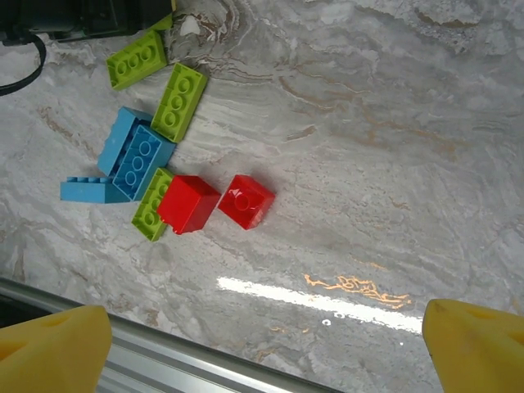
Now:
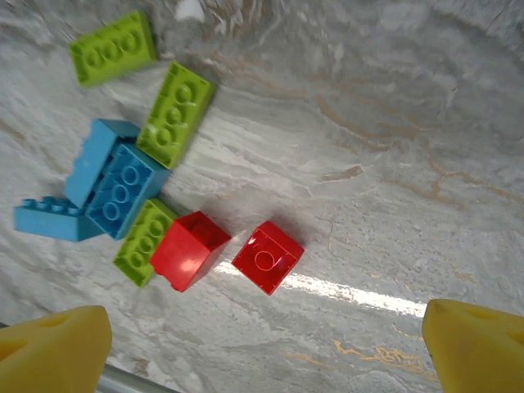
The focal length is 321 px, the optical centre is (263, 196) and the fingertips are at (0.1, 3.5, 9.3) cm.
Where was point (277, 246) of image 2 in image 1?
[251, 189]
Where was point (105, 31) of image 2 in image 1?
[131, 48]
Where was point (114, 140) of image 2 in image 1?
[133, 120]
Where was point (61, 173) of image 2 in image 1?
[97, 159]
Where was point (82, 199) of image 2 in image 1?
[110, 169]
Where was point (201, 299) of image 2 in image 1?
[199, 250]
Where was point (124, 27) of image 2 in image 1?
[144, 44]
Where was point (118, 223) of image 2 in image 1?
[135, 187]
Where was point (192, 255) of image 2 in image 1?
[189, 202]
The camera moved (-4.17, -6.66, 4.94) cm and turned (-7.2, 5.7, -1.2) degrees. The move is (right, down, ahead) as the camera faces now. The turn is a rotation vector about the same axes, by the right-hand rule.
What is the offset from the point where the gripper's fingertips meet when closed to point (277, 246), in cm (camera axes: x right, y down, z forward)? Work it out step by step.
In image 1: (251, 189)
Lens distortion: small
Without the rotation = (251, 189) rotated by (7.2, -5.7, 1.2) degrees = (219, 147)
Parallax in y = 147 - 246 = -99 px
Pixels from centre = 147 - 196 = -49 px
Depth = (focal length · move down - pixels from centre · move ahead) / parallax = (321 · (-6.66) - (-49) · 4.94) / (-99) = (-2137.86 - (-242.06)) / (-99) = -1895.8 / (-99) = 19.1 cm
Right of the camera = (x - centre x) · depth / focal length = (277 - 263) · 19.1 / 321 = 0.8 cm
Down from the camera = (y - centre y) · depth / focal length = (246 - 196) · 19.1 / 321 = 3.0 cm
From the fingertips = (right, down, depth) - fingertips = (0.8, 3.0, 19.1) - (0.1, 3.5, 9.3) = (0.7, -0.5, 9.8) cm
Would the fingertips close on that exact spot? no
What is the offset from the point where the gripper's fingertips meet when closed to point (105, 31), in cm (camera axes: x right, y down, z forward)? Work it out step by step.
In image 1: (131, 48)
Lens distortion: small
Without the rotation = (131, 48) rotated by (7.2, -5.7, 1.2) degrees = (84, -17)
Parallax in y = -17 - 31 = -48 px
Pixels from centre = -17 - 196 = -213 px
Depth = (focal length · move down - pixels from centre · move ahead) / parallax = (321 · (-6.66) - (-213) · 4.94) / (-48) = (-2137.86 - (-1052.22)) / (-48) = -1085.64 / (-48) = 22.6 cm
Right of the camera ≈ -11.3 cm
Down from the camera ≈ -11.8 cm
From the fingertips = (right, down, depth) - fingertips = (-11.3, -11.8, 22.6) - (0.1, 3.5, 9.3) = (-11.4, -15.3, 13.3) cm
Would the fingertips close on that exact spot? no
